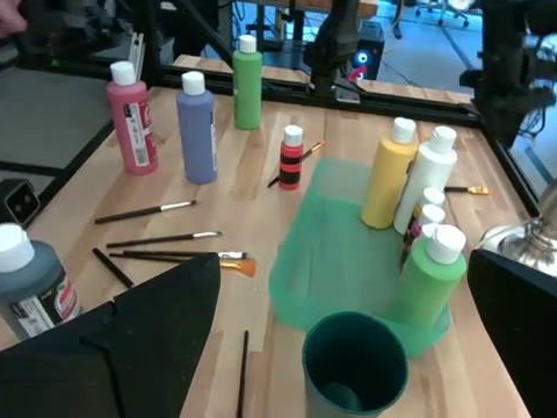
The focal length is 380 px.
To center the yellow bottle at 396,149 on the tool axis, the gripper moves 0.084 m to the right and 0.042 m down.
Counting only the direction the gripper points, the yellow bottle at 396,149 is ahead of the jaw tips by 0.360 m.
